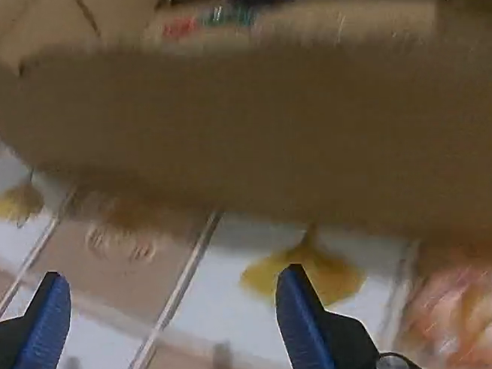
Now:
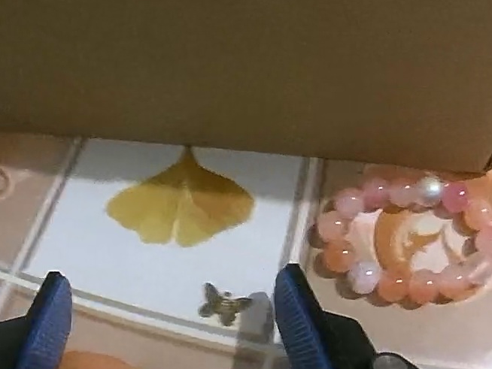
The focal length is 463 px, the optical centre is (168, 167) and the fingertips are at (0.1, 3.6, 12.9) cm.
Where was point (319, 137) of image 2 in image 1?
[419, 221]
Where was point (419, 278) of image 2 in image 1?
[488, 346]
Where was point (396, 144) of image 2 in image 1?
[480, 230]
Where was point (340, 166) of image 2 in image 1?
[434, 249]
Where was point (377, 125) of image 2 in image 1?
[466, 222]
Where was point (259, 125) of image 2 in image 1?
[371, 217]
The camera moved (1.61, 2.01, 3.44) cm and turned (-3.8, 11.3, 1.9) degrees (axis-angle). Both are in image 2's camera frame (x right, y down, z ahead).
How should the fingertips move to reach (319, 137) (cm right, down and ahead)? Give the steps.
In image 1: (419, 221)
Lens distortion: too large to triangulate
Depth by eye: about 14.6 cm
Right of the camera = (x - centre x) * depth / focal length = (319 - 168) * 14.6 / 463 = 4.8 cm
Down from the camera = (y - centre y) * depth / focal length = (137 - 167) * 14.6 / 463 = -0.9 cm
Offset = (right, down, depth) - fingertips = (4.8, -0.9, 14.6) - (0.1, 3.6, 12.9) = (4.7, -4.5, 1.7) cm
Would closing now pinch that exact spot? no
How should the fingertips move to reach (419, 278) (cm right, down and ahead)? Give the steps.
In image 1: (488, 346)
Lens distortion: too large to triangulate
Depth by eye: about 12.0 cm
Right of the camera: about 7.4 cm
Down from the camera: about 3.3 cm
Offset = (right, down, depth) - fingertips = (7.4, 3.3, 12.0) - (0.1, 3.6, 12.9) = (7.3, -0.3, -0.9) cm
Would closing now pinch that exact spot? no
